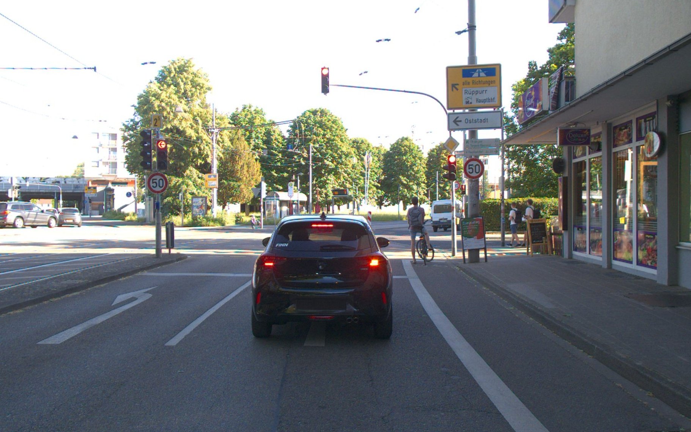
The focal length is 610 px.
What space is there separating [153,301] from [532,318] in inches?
237

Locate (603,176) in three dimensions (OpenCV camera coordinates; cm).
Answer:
(586, -85, 1394)

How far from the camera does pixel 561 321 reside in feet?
26.1

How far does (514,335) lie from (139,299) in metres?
6.09

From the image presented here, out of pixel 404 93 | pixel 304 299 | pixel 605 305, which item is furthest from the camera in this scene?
pixel 404 93

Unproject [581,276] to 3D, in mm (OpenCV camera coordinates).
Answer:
(4749, 1150, 12354)

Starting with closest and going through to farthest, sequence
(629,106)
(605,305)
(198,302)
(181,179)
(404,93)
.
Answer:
(605,305)
(198,302)
(629,106)
(404,93)
(181,179)

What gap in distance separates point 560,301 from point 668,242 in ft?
9.70

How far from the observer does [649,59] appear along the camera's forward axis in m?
8.07

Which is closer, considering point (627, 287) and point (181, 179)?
point (627, 287)

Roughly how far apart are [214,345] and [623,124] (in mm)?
10206

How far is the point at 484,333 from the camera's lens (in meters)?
7.68

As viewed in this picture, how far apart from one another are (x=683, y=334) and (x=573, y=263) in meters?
8.25

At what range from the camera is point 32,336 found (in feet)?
24.0

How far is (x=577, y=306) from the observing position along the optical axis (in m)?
8.82

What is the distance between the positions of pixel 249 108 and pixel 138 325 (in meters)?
70.8

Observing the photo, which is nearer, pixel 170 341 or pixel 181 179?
pixel 170 341

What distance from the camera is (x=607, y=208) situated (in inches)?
543

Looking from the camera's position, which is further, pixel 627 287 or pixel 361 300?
pixel 627 287

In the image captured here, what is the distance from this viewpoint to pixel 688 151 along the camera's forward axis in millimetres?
10660

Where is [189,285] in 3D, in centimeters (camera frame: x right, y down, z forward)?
(-307, 131, 1208)

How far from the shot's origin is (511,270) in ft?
46.2

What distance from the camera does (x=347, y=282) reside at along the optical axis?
693cm
